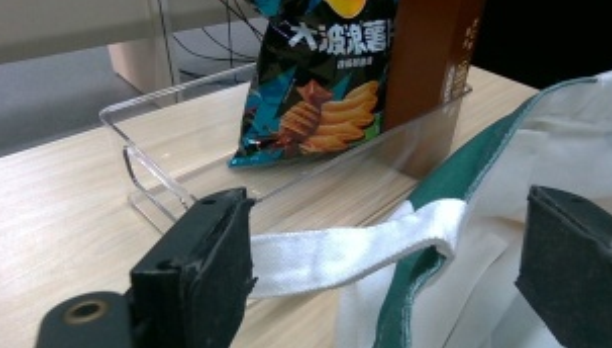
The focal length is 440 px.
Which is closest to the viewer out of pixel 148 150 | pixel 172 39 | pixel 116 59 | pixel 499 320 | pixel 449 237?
pixel 449 237

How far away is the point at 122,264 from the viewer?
30.8cm

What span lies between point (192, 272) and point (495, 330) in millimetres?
237

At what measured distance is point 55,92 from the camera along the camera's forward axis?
1.937 metres

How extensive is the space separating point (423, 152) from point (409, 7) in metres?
0.124

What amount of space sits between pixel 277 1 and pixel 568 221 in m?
0.277

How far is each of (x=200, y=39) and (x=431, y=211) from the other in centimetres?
218.7

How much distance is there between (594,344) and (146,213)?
1.072 feet

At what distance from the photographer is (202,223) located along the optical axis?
84 mm

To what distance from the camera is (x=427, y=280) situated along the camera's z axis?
0.131 m

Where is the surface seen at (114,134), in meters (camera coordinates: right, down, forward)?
(-0.127, -0.026, 0.309)

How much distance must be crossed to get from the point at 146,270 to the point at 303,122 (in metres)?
0.295

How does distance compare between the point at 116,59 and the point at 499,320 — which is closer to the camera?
the point at 499,320

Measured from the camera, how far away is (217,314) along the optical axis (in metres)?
0.081

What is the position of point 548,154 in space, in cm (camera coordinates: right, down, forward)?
(15.2, -1.2, 26.0)

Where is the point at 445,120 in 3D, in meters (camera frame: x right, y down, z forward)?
(0.119, -0.045, 0.363)

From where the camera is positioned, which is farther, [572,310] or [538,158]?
[538,158]

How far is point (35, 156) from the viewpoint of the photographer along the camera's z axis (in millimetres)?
410

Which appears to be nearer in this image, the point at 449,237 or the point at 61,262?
the point at 449,237

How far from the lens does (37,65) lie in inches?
84.44

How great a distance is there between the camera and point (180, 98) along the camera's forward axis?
37.4 cm

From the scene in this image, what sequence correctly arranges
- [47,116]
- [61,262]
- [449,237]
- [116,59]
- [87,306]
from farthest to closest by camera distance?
[116,59] > [47,116] > [61,262] > [449,237] > [87,306]

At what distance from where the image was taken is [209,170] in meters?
0.397
